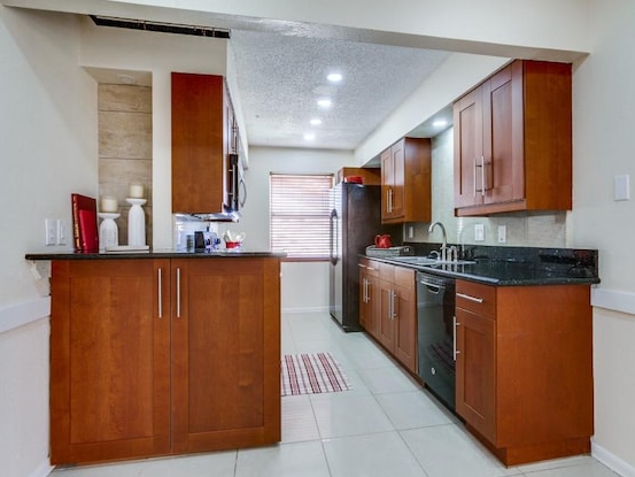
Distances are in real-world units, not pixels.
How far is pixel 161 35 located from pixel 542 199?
2551 millimetres

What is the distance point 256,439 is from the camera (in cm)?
202

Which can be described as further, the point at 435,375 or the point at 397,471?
the point at 435,375

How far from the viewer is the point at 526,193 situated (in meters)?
2.07

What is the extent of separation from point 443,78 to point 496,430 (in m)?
2.52

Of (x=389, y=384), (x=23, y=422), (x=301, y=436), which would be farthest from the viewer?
(x=389, y=384)

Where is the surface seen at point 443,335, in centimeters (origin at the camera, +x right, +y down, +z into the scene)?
(82, 62, 236)

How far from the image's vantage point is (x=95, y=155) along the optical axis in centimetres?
243

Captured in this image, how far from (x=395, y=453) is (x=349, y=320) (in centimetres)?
259

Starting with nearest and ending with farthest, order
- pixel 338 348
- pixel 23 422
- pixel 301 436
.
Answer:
pixel 23 422
pixel 301 436
pixel 338 348

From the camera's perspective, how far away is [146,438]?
193 cm

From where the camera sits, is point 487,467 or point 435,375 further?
point 435,375

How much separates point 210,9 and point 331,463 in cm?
223

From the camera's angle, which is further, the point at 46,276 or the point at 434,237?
the point at 434,237

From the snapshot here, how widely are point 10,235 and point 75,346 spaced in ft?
2.04

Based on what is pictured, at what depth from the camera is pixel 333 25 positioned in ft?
5.63

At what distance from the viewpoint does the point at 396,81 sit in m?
3.29

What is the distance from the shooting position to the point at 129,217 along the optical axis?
7.80ft

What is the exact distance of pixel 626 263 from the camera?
175 centimetres

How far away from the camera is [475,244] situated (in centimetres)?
313

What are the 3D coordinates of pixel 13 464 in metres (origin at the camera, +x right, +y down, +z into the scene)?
(-1.30, 0.97, 1.61)

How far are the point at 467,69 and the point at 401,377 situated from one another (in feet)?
7.94

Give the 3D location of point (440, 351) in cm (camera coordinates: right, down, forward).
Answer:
(82, 75, 241)
